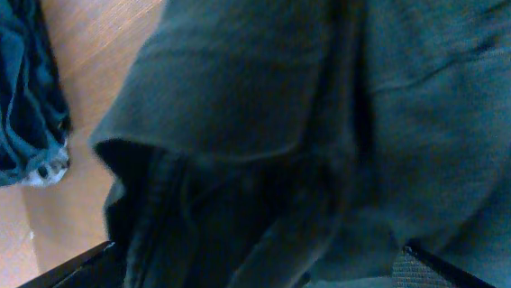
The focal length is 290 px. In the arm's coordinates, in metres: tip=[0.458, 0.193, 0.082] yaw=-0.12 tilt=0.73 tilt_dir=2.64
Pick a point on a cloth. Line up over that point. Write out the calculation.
Cloth: at (19, 105)
Where the gripper would land: (362, 192)
Gap right in the picture ~ -0.431 m
Gap up in the picture ~ 0.042 m
Picture right, in the arm's axes = (cos(yaw), sin(yaw)) = (cos(-0.12), sin(-0.12)) = (0.993, -0.120)
Picture up, in the arm's axes = (-sin(yaw), cos(yaw)) = (0.120, 0.993)
Move = gap right * picture right + gap up * picture up = -0.431 * (0.993, -0.120) + 0.042 * (0.120, 0.993) = (-0.423, 0.093) m
New position = tip + move = (0.458, 0.193) + (-0.423, 0.093) = (0.035, 0.286) m
Distance to move = sqrt((-0.423)**2 + 0.093**2) = 0.433 m
Already lined up (within 0.02 m)? 0.433 >= 0.02, so no
